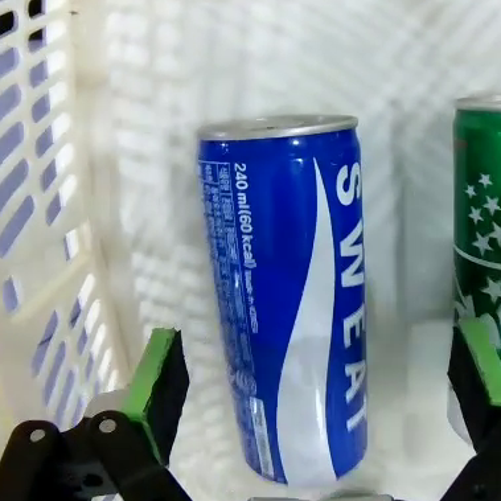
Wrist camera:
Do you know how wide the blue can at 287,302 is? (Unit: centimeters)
4.7 centimeters
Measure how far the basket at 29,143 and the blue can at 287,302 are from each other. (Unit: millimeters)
94 millimeters
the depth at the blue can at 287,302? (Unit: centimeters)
It's 14.0 centimeters away.
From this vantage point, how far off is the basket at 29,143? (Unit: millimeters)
130 millimeters.
